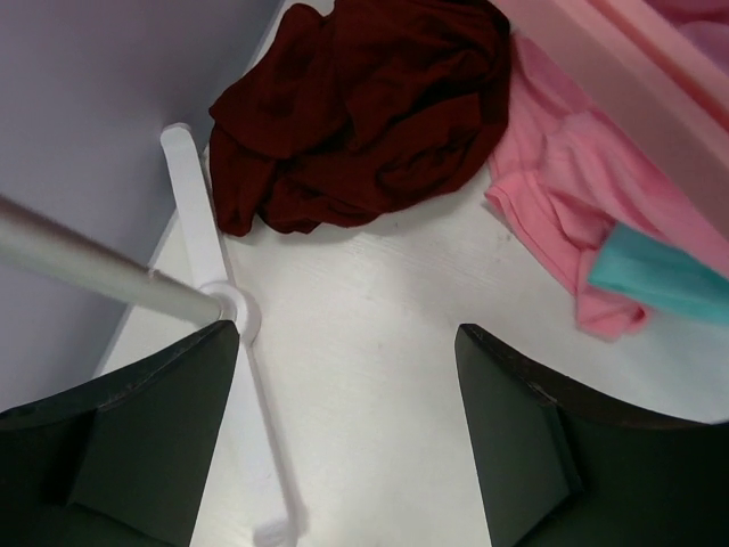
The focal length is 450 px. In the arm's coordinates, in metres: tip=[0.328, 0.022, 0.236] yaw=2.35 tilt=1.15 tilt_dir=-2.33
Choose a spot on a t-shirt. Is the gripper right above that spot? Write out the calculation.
T-shirt: at (353, 114)
Going straight down, the gripper lands at: (376, 371)
Offset right in the picture ≈ -0.010 m
Offset up in the picture ≈ 0.175 m
Picture right, in the arm's axes = (cos(yaw), sin(yaw)) = (cos(2.35), sin(2.35)) = (-0.703, 0.711)
Picture up, in the arm's axes = (-sin(yaw), cos(yaw)) = (-0.711, -0.703)
Move = offset right · picture right + offset up · picture up = -0.010 · (-0.703, 0.711) + 0.175 · (-0.711, -0.703) = (-0.117, -0.130) m
New position = tip + move = (0.328, 0.022) + (-0.117, -0.130) = (0.211, -0.108) m
Length of the move = √((-0.117)² + (-0.130)²) = 0.175 m
Lined up (within 0.02 m)? 0.175 ≥ 0.02, so no
